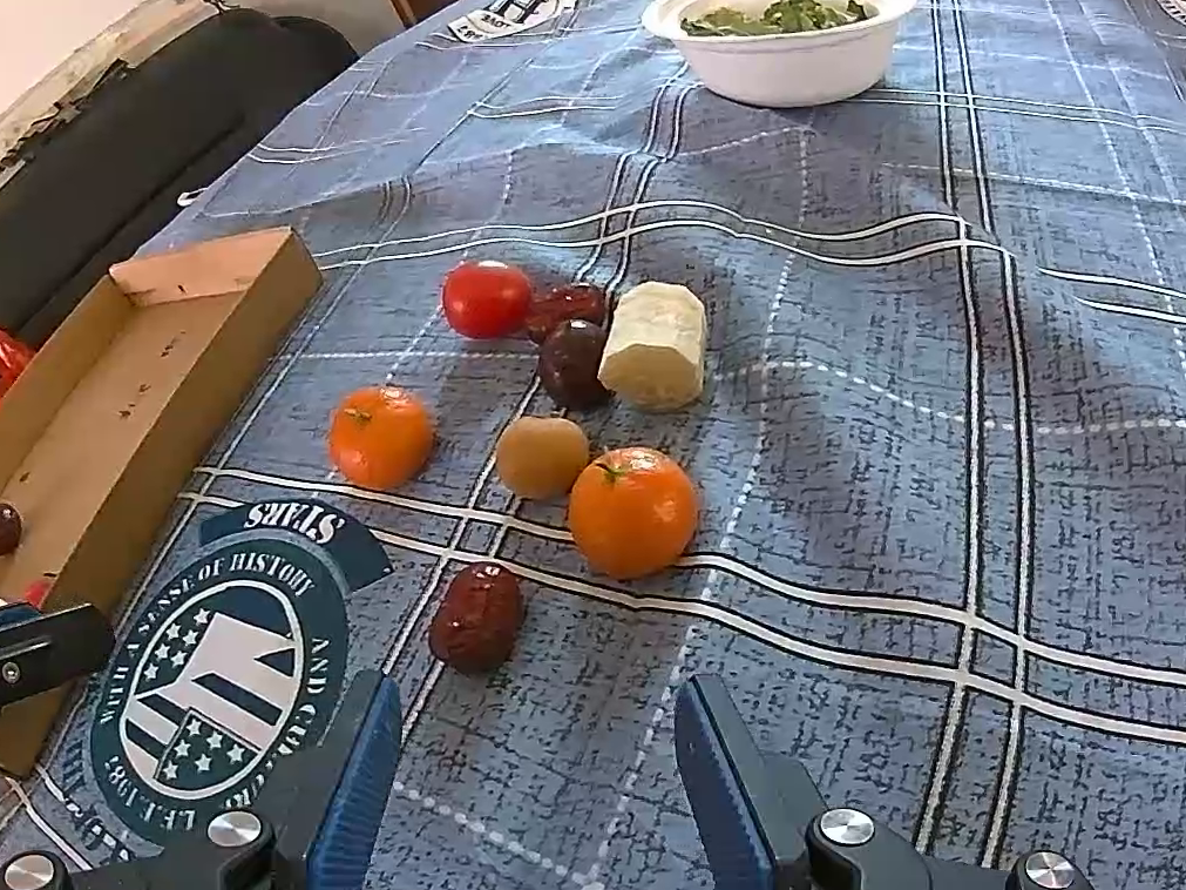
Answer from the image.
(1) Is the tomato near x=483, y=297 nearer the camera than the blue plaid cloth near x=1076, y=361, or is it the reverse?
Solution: The blue plaid cloth is closer to the camera.
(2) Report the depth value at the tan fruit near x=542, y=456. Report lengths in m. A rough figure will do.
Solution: Around 0.21 m.
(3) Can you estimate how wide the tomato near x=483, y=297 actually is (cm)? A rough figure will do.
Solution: Roughly 3 cm.
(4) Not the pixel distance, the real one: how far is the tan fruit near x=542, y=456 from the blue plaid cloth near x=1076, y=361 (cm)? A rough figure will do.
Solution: 17 cm or so.
